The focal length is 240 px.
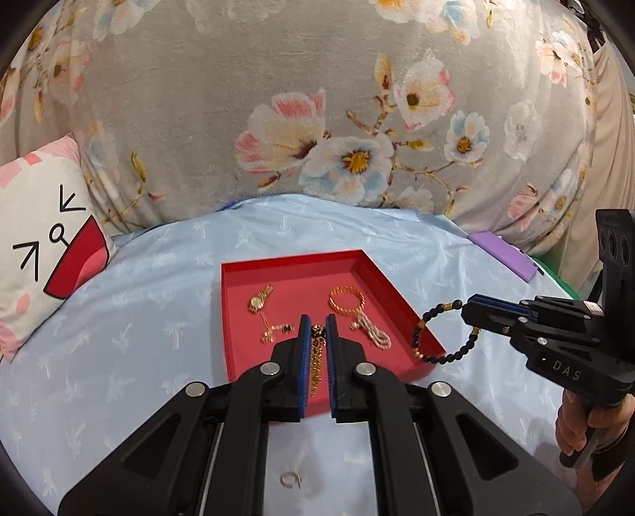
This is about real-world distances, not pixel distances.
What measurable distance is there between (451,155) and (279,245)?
49.7cm

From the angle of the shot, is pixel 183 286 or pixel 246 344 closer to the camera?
pixel 246 344

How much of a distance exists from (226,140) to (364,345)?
17.16 inches

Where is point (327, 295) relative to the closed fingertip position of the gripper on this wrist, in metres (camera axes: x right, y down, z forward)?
(0.016, 0.027, 0.263)

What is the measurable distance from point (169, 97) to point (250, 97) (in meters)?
0.158

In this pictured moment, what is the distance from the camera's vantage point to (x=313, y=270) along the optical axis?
0.420 meters

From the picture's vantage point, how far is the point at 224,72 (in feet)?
1.035

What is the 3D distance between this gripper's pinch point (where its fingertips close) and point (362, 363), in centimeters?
5.7

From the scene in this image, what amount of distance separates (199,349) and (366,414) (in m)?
0.282

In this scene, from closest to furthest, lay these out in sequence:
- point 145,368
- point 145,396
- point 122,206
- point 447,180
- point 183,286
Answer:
point 145,396 → point 145,368 → point 183,286 → point 122,206 → point 447,180

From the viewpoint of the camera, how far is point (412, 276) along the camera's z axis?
458 millimetres

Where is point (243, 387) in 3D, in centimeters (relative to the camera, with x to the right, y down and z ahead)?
(-2.2, 3.8, 6.2)

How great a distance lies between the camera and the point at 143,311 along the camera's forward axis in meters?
0.304

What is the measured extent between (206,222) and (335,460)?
48.6cm

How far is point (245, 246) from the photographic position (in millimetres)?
455

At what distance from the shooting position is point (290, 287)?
0.400 meters

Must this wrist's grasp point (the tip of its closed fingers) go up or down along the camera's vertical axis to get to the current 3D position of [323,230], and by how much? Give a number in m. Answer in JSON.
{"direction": "up", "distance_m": 0.090}

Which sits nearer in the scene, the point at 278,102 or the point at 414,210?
the point at 278,102

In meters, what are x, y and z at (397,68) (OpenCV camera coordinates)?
(0.162, -0.384, 0.364)

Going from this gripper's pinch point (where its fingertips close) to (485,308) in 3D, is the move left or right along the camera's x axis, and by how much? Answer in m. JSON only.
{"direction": "right", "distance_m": 0.120}

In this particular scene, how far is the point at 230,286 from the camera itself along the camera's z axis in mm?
378

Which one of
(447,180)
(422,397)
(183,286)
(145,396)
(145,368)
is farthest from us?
(447,180)

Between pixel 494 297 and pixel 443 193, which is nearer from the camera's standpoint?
pixel 494 297

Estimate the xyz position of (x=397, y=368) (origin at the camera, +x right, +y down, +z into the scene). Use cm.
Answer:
(10.3, 14.4, 28.2)

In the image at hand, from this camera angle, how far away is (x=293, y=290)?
0.395 metres

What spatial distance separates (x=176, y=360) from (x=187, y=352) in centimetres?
2.0

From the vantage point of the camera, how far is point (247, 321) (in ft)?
1.077
